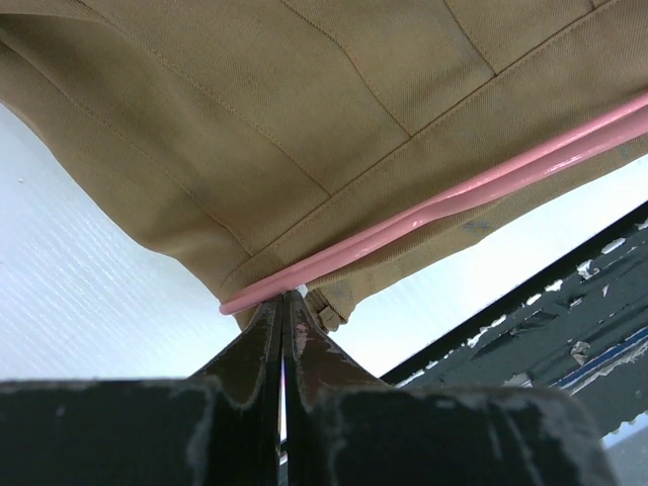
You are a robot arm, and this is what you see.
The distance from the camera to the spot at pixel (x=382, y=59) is 0.166 meters.
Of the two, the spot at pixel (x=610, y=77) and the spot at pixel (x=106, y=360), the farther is the spot at pixel (x=106, y=360).
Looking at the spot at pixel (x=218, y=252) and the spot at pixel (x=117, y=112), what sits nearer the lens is the spot at pixel (x=117, y=112).
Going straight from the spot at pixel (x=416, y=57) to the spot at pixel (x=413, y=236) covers 0.071 meters.
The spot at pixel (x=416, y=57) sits 0.168 meters from the camera.
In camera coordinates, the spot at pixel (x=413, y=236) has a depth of 0.190 meters.
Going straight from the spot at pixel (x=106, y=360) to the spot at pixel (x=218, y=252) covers 0.088 meters.
